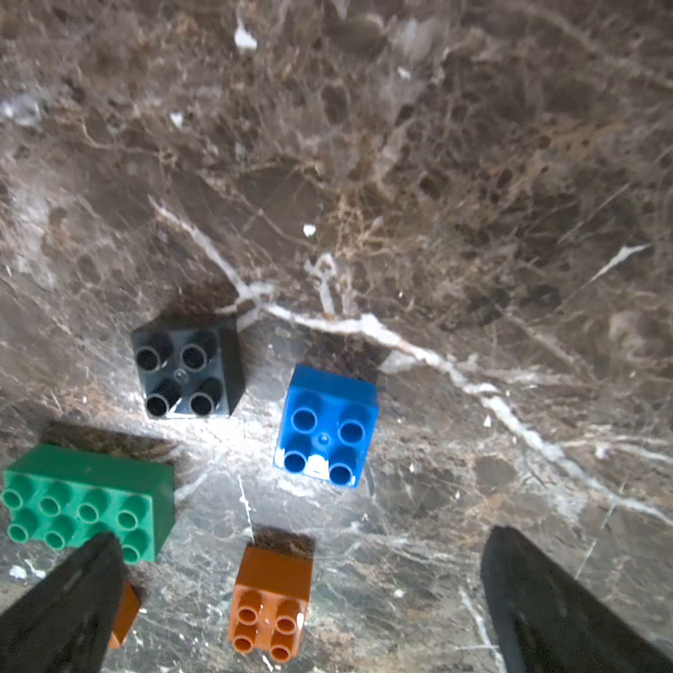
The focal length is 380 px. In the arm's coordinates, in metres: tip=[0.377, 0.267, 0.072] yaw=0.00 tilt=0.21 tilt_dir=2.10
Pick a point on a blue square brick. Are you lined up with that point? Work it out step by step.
Blue square brick: pixel (331, 405)
Going straight down, the gripper lands at: (320, 457)
Error right in the image ~ 0.003 m
Error up in the image ~ 0.018 m
Image right, in the arm's axes = (cos(yaw), sin(yaw)) = (cos(0.00), sin(0.00)) = (1.000, 0.000)
Image up, in the arm's axes = (-sin(yaw), cos(yaw)) = (0.000, 1.000)
Move = error right * image right + error up * image up = 0.003 * (1.000, 0.000) + 0.018 * (0.000, 1.000) = (0.003, 0.018) m
New position = tip + move = (0.377, 0.267) + (0.003, 0.018) = (0.380, 0.285) m
Distance to move = sqrt(0.003**2 + 0.018**2) = 0.018 m
Lined up (within 0.02 m)? 0.018 < 0.02, so yes
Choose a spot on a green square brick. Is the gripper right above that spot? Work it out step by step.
Green square brick: pixel (72, 495)
Going straight down, the gripper lands at: (320, 457)
Error right in the image ~ -0.101 m
Error up in the image ~ -0.026 m
Image right, in the arm's axes = (cos(yaw), sin(yaw)) = (cos(0.00), sin(0.00)) = (1.000, 0.000)
Image up, in the arm's axes = (-sin(yaw), cos(yaw)) = (0.000, 1.000)
Move = error right * image right + error up * image up = -0.101 * (1.000, 0.000) + (-0.026) * (0.000, 1.000) = (-0.101, -0.026) m
New position = tip + move = (0.377, 0.267) + (-0.101, -0.026) = (0.276, 0.241) m
Distance to move = sqrt((-0.101)**2 + (-0.026)**2) = 0.104 m
Lined up (within 0.02 m)? 0.104 >= 0.02, so no
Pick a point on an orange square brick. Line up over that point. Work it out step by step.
Orange square brick: pixel (271, 595)
Going straight down, the gripper lands at: (320, 457)
Error right in the image ~ -0.020 m
Error up in the image ~ -0.066 m
Image right, in the arm's axes = (cos(yaw), sin(yaw)) = (cos(0.00), sin(0.00)) = (1.000, 0.000)
Image up, in the arm's axes = (-sin(yaw), cos(yaw)) = (0.000, 1.000)
Move = error right * image right + error up * image up = -0.020 * (1.000, 0.000) + (-0.066) * (0.000, 1.000) = (-0.020, -0.066) m
New position = tip + move = (0.377, 0.267) + (-0.020, -0.066) = (0.357, 0.201) m
Distance to move = sqrt((-0.020)**2 + (-0.066)**2) = 0.069 m
Lined up before moving (within 0.02 m)? 0.069 >= 0.02, so no
